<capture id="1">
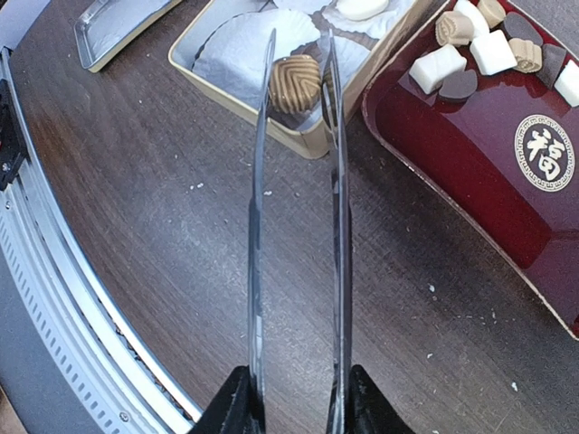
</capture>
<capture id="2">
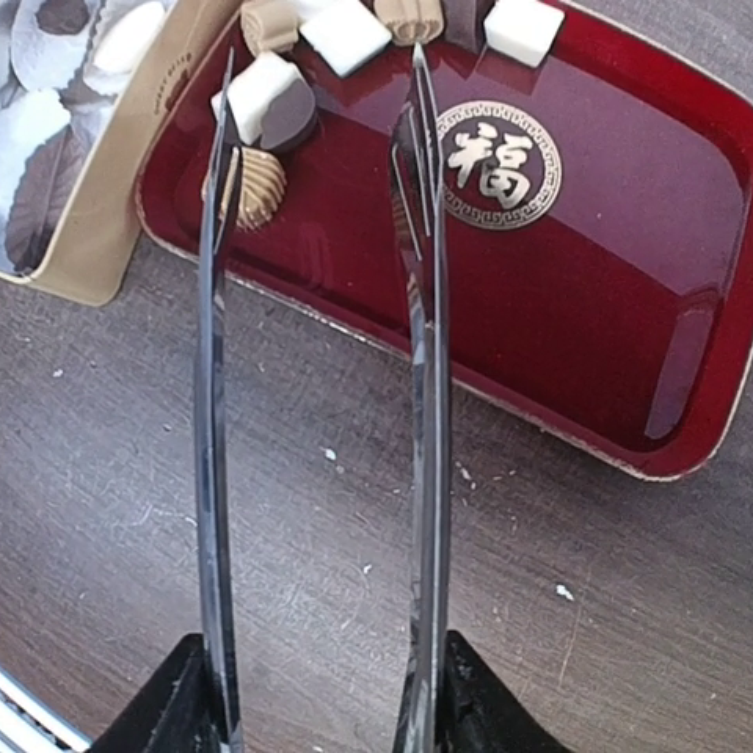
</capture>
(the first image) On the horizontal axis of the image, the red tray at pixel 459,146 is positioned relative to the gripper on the right.
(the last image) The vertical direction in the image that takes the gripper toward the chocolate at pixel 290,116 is up.
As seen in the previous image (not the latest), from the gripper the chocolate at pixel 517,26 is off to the right.
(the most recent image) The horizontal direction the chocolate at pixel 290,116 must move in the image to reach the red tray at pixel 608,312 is right.
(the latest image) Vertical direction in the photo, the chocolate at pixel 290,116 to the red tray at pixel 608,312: down.
